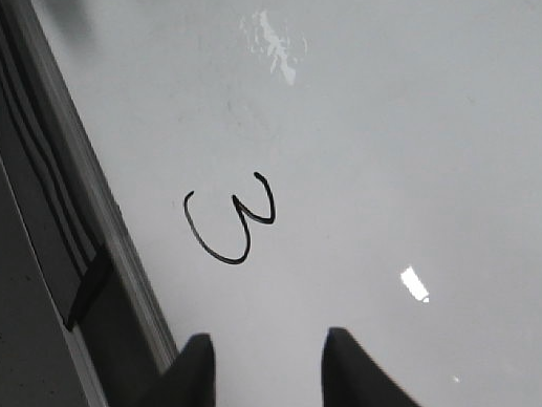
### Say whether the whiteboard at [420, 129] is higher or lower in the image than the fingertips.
higher

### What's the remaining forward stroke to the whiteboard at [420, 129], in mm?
214

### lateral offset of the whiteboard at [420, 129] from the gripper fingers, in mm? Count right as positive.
91

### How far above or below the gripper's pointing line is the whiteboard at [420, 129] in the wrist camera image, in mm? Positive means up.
18

